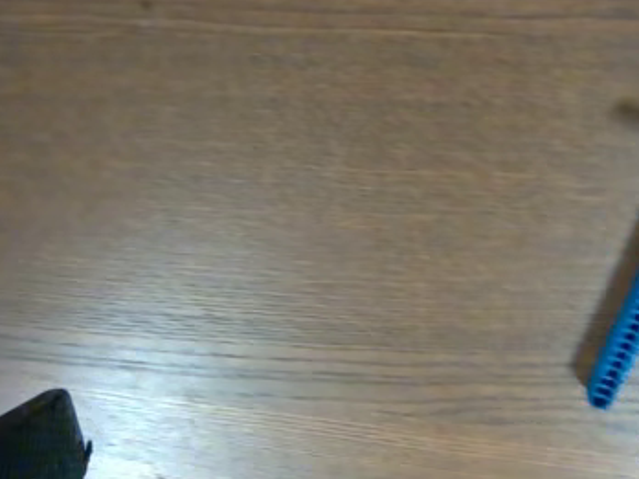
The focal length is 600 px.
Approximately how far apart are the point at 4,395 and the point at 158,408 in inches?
3.65

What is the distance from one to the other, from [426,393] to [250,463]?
0.338ft

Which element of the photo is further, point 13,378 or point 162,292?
point 13,378

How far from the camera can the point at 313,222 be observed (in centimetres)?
25.8

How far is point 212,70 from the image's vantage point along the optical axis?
0.247 m

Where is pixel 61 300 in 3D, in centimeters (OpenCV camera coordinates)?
(-12.7, 3.0, 30.9)

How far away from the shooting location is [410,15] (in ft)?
0.715

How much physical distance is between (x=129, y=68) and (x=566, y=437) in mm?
249

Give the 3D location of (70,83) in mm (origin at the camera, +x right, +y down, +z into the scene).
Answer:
(-108, -68, 266)

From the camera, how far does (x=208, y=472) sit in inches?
12.71

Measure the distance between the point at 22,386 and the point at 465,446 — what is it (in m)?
0.235

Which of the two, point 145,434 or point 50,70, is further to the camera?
point 145,434

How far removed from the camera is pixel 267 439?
305 mm

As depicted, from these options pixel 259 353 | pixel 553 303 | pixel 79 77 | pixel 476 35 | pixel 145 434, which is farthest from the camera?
pixel 145 434

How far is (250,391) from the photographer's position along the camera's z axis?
29.8 cm

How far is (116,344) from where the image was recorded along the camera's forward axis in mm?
310

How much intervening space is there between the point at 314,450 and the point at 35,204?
0.179 meters

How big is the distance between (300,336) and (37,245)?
0.136 meters

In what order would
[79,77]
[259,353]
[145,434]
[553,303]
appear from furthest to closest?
[145,434] > [259,353] > [79,77] > [553,303]

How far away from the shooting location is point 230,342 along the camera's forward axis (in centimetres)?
29.0

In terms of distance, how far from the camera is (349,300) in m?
0.265

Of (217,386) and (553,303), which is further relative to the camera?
(217,386)

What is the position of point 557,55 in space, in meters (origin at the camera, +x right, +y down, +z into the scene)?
(0.087, -0.067, 0.208)
